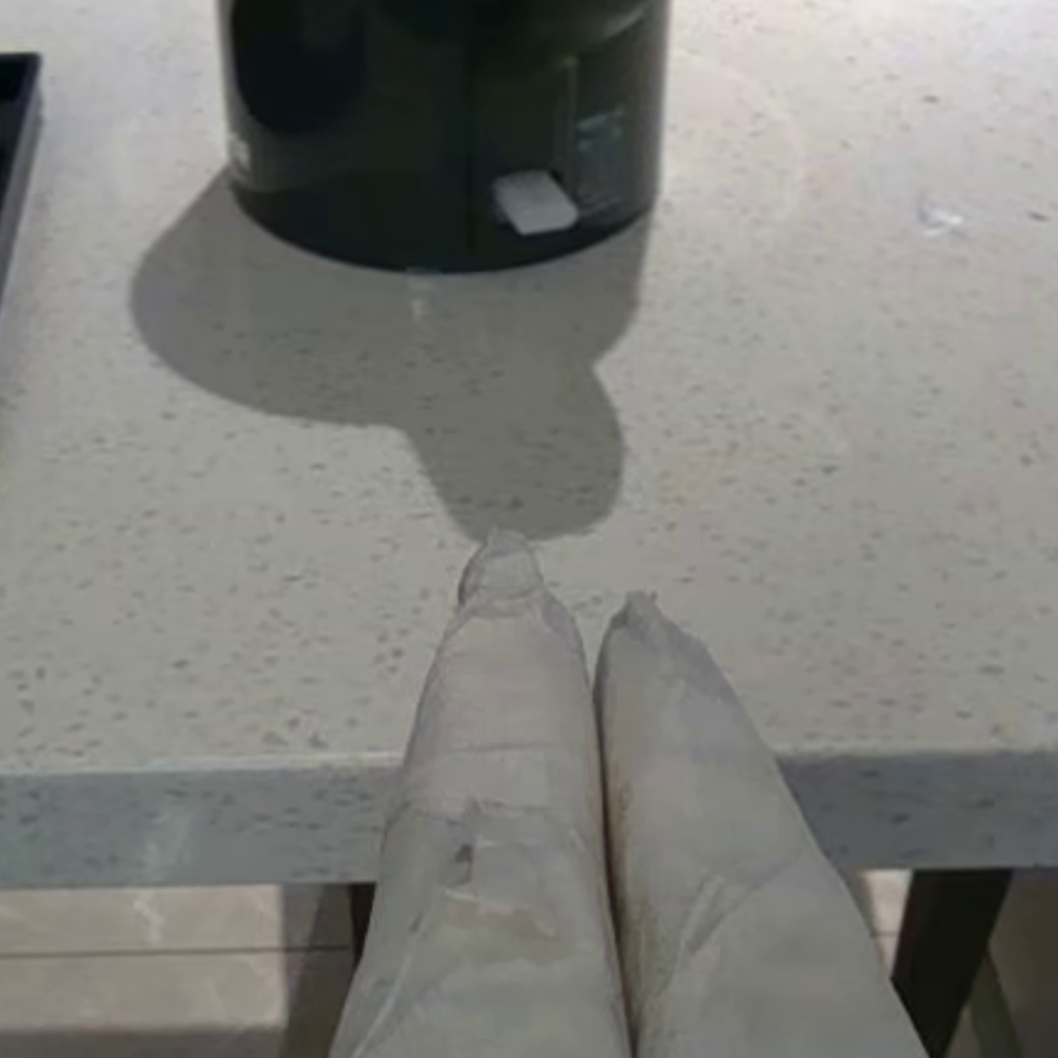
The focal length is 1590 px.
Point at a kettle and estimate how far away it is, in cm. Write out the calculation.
Pixel: (446, 64)
Edge pixels: (226, 75), (664, 75)
Size in pixels = 664 - 226 = 438 px
True size ≈ 11.3 cm
Distance from the camera = focal length × true size / size in pixels = 1590 × 11.3 / 438 = 41.0 cm
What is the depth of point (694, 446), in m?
0.358
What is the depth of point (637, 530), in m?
0.336
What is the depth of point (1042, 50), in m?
0.493
